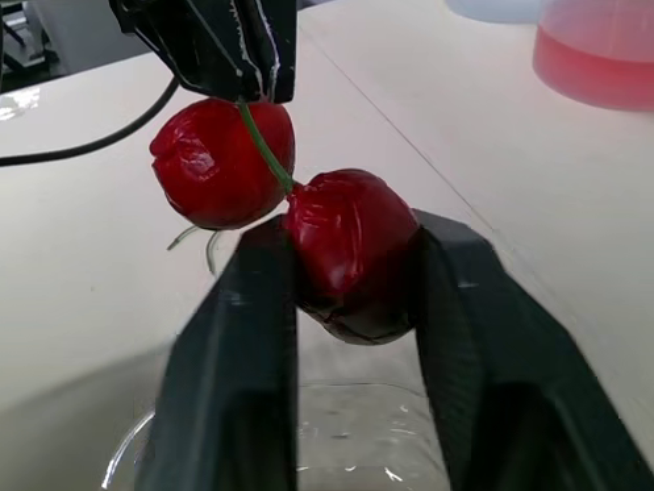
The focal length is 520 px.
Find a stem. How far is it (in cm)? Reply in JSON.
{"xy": [274, 166], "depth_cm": 9.6}
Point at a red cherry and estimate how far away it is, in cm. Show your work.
Location: (350, 227)
Edge pixels: (352, 170), (352, 341)
Size in the image = 341 - 170 = 171 px
Actual size ≈ 2.9 cm
Depth = focal length * actual size / size in the image = 520 * 2.9 / 171 = 8.8 cm
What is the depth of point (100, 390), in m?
0.321
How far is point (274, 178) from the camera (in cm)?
9.8
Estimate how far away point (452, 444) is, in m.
0.069
